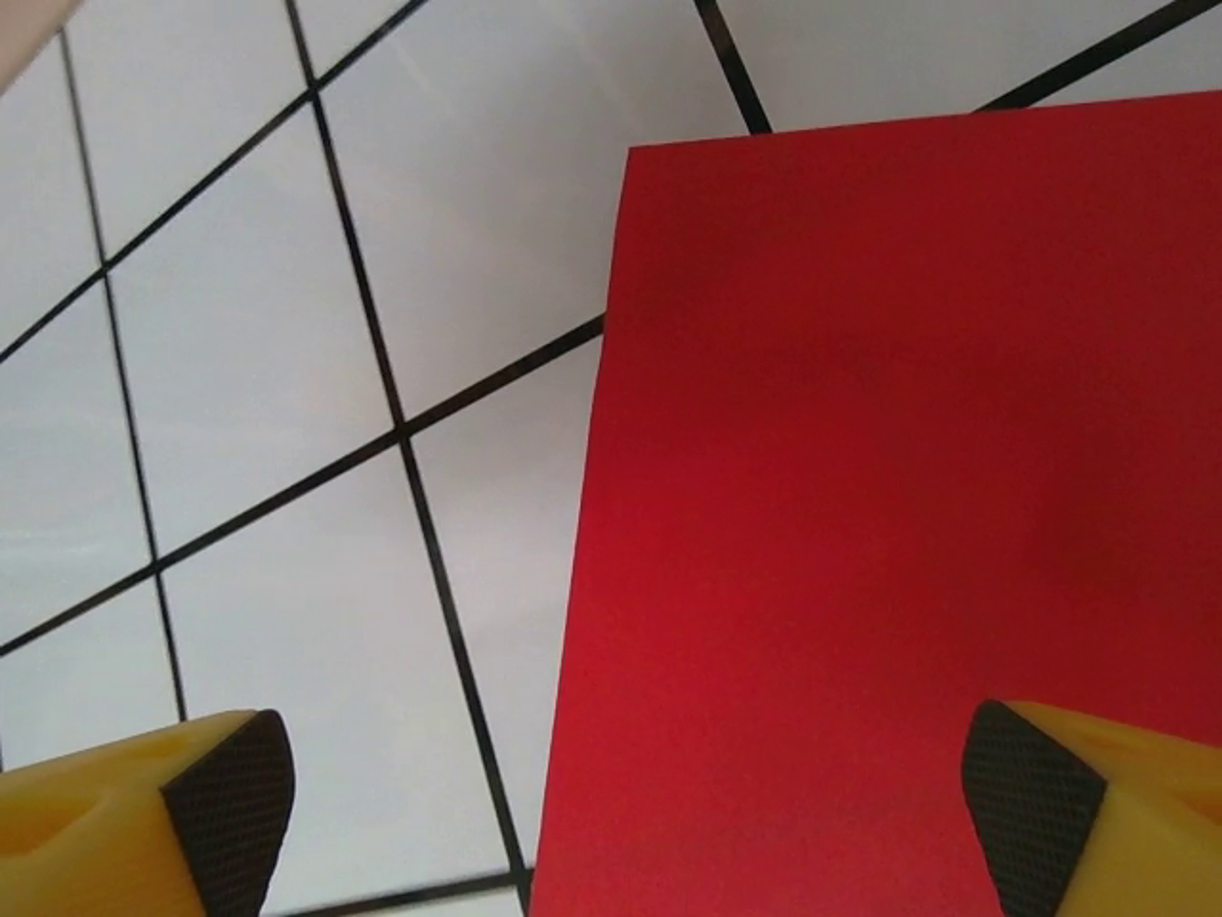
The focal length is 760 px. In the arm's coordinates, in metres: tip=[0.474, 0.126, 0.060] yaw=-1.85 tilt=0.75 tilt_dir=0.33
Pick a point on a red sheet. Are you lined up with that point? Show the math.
Red sheet: at (905, 482)
Where the gripper would land, going straight down: (750, 686)
Gap right in the image ~ 0.028 m
Gap up in the image ~ 0.035 m
Image right, in the arm's axes = (cos(yaw), sin(yaw)) = (cos(-1.85), sin(-1.85)) = (-0.276, -0.961)
Image up, in the arm's axes = (-sin(yaw), cos(yaw)) = (0.961, -0.276)
Move = gap right * image right + gap up * image up = 0.028 * (-0.276, -0.961) + 0.035 * (0.961, -0.276) = (0.026, -0.037) m
Target = tip + move = (0.474, 0.126) + (0.026, -0.037) = (0.500, 0.089) m
Distance to move = sqrt(0.026**2 + (-0.037)**2) = 0.045 m
Lined up (within 0.02 m)? 0.045 >= 0.02, so no
